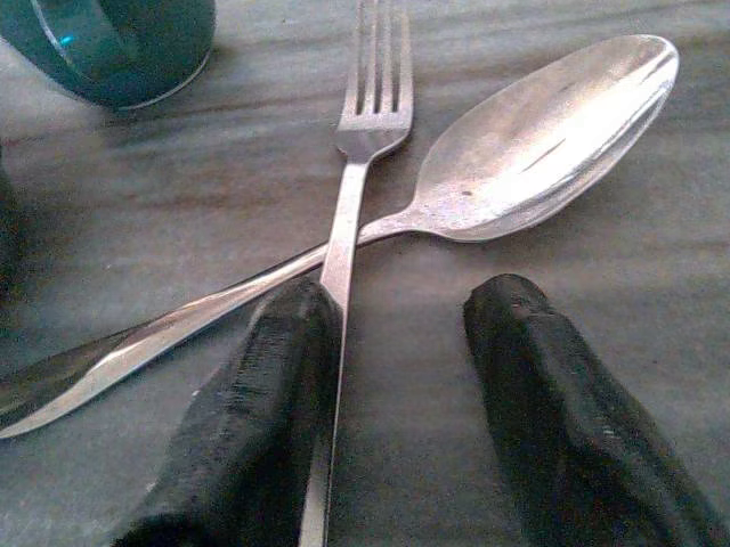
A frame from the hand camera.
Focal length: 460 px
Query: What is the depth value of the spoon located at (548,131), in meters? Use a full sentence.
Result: From the lens, the spoon located at (548,131) is about 0.119 m away.
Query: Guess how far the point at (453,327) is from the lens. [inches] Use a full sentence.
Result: From the viewpoint of this photo, the point at (453,327) is 3.9 in away.
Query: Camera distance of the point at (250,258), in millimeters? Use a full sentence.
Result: In camera coordinates, the point at (250,258) has a depth of 115 mm.
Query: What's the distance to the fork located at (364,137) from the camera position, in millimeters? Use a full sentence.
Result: The fork located at (364,137) is at a depth of 127 mm.
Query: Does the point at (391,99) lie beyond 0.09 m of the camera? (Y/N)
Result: Y.
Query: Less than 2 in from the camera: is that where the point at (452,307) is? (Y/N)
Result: N.
